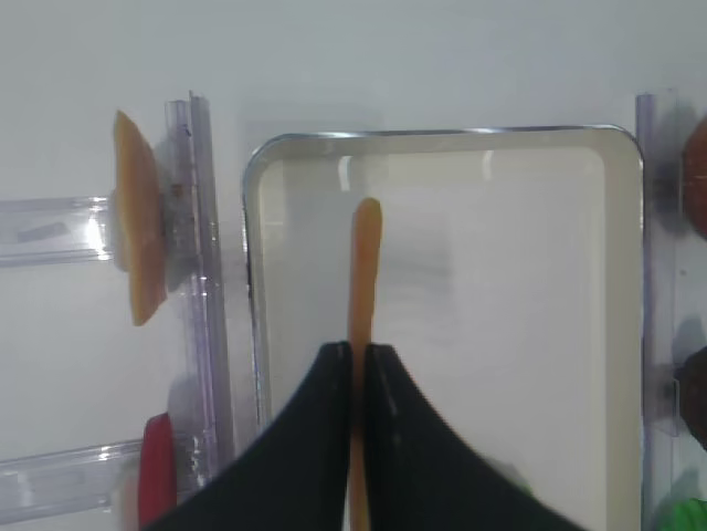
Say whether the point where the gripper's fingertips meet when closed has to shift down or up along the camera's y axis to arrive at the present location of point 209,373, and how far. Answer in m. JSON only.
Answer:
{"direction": "down", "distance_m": 0.049}

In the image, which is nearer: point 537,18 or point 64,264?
point 64,264

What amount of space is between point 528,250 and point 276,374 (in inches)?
7.14

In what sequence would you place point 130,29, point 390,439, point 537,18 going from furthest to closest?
point 537,18, point 130,29, point 390,439

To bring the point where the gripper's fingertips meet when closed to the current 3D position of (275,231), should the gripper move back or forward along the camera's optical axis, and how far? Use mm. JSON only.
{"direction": "forward", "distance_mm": 200}

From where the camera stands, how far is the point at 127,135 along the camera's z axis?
0.211 meters

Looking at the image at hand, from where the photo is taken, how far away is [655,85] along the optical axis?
0.367 metres

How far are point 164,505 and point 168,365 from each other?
0.284 feet

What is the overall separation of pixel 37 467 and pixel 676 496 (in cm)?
43.2

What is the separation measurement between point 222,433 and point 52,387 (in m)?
0.095

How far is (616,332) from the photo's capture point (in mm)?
369

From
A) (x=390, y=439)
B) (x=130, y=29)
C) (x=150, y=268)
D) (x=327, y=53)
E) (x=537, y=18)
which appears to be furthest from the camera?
(x=537, y=18)

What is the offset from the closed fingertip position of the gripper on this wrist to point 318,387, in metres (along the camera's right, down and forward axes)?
(-0.007, -0.002, -0.026)

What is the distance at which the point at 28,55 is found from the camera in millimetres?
284

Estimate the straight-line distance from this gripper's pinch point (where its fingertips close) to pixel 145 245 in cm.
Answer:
13.8

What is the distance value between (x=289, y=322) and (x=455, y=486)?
265mm

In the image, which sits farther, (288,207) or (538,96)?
(538,96)

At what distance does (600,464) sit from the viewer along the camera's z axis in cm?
38.3

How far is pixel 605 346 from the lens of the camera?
37.5 centimetres

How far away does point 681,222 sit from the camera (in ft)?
1.245

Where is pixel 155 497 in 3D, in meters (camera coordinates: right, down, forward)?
(-0.087, 0.112, 0.238)

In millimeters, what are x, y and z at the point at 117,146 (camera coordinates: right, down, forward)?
(-90, -36, 208)

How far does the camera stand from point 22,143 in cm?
28.6

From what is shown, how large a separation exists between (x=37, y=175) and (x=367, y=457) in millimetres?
261

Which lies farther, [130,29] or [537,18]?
[537,18]

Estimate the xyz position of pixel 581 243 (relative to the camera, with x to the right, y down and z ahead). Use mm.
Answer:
(153, 2, 367)

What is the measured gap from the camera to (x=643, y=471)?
36.7 centimetres
